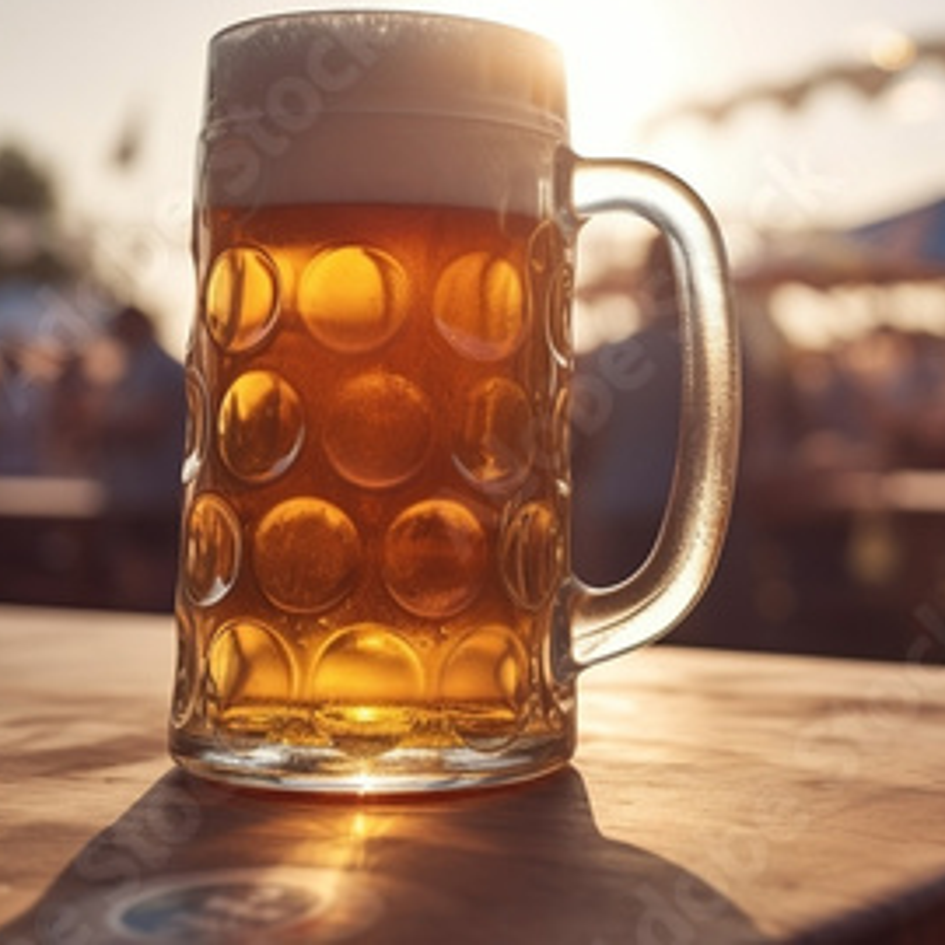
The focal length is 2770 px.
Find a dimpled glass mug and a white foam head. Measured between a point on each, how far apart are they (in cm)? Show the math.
Dimpled glass mug: pixel (411, 411), depth ≈ 67.5 cm
White foam head: pixel (379, 110), depth ≈ 69.4 cm
Offset across the image ≈ 7.6 cm
Depth offset = 69.4 − 67.5 = 1.9 cm
Distance = √(offset across the image² + depth offset²) = √(7.6² + 1.9²) = 7.8 cm
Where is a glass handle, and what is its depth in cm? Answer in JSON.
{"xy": [698, 421], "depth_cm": 70.0}
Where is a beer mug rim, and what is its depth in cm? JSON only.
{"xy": [383, 68], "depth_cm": 69.6}
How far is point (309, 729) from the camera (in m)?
0.665
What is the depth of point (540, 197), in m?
0.715
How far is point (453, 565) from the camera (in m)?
0.675
